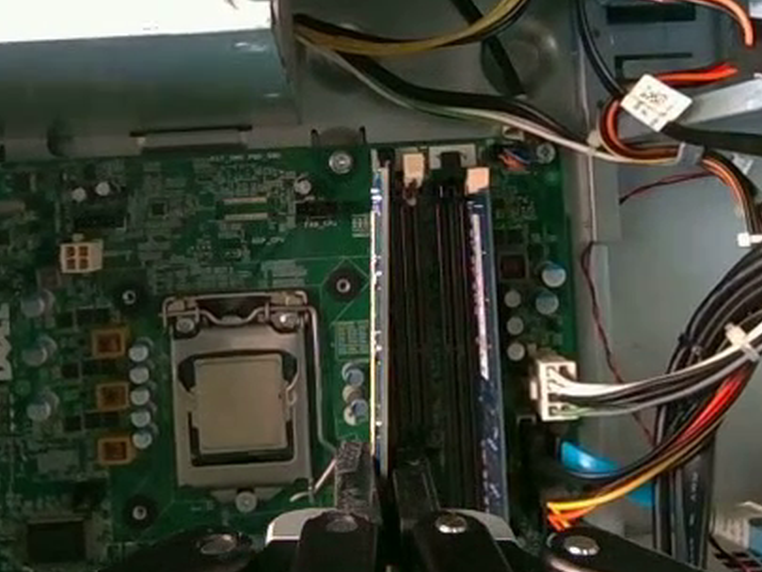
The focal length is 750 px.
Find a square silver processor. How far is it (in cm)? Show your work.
Location: (245, 396)
Edge pixels: (238, 294), (243, 488)
Size in pixels = √((243 - 238)² + (488 - 294)²) = 194 px
Actual size ≈ 6.7 cm
Distance = focal length · actual size / size in pixels = 750 · 6.7 / 194 = 25.9 cm
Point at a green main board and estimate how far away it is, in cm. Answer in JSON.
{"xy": [185, 222], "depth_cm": 26.4}
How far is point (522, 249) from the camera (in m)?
0.265
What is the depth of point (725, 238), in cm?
28.3
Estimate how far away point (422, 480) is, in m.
0.126
